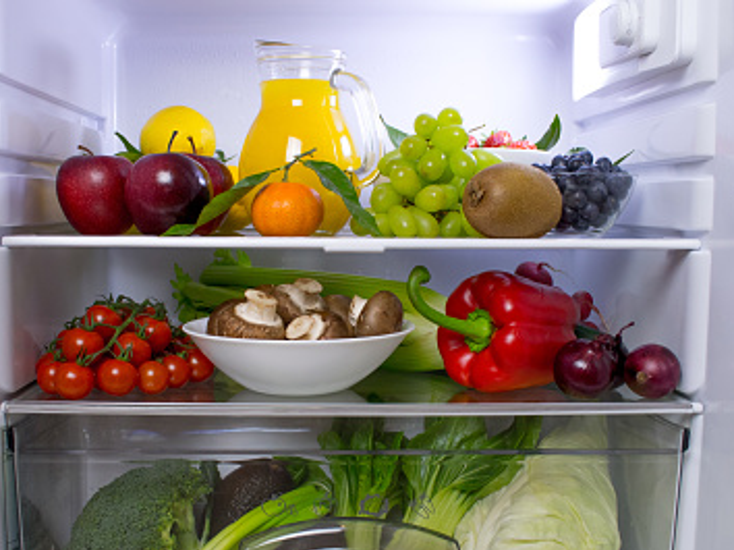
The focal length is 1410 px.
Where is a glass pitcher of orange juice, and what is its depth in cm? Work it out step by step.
Location: (312, 121)
Endpoints: (278, 42), (347, 221)
Apparent span = √((347 − 278)² + (221 − 42)²) = 192 px
Actual span ≈ 14.8 cm
Distance from the camera = focal length × actual span / apparent span = 1410 × 14.8 / 192 = 108.7 cm
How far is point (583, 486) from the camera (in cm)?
103.3
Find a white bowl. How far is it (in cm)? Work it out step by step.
Location: (295, 360)
Endpoints: (206, 355), (386, 358)
Apparent span = √((386 − 206)² + (358 − 355)²) = 180 px
Actual span ≈ 13.0 cm
Distance from the camera = focal length × actual span / apparent span = 1410 × 13.0 / 180 = 101.8 cm
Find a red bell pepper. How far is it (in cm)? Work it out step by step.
Location: (498, 328)
Endpoints: (417, 312), (569, 341)
Apparent span = √((569 − 417)² + (341 − 312)²) = 155 px
Actual span ≈ 11.4 cm
Distance from the camera = focal length × actual span / apparent span = 1410 × 11.4 / 155 = 103.7 cm
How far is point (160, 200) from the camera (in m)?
1.008
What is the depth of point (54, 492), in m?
1.019
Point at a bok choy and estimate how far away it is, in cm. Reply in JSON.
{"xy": [440, 509], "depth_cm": 103.7}
